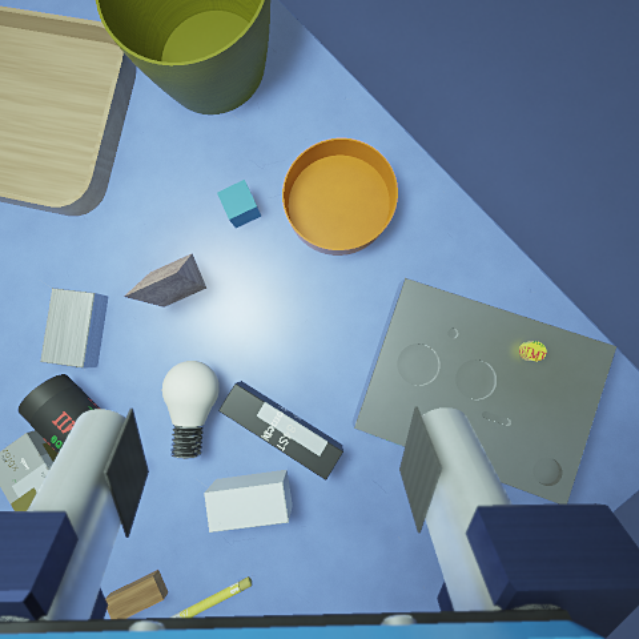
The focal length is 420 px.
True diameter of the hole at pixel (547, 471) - 21mm
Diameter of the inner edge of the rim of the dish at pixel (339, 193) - 93mm
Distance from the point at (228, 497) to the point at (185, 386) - 93mm
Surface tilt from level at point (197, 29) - 0 deg
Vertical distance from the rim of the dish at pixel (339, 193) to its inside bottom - 25mm
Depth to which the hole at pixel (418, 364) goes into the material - 5mm
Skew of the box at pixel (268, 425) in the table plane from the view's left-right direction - 31 deg
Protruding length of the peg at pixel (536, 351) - 11mm
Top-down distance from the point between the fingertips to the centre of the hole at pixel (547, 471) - 192mm
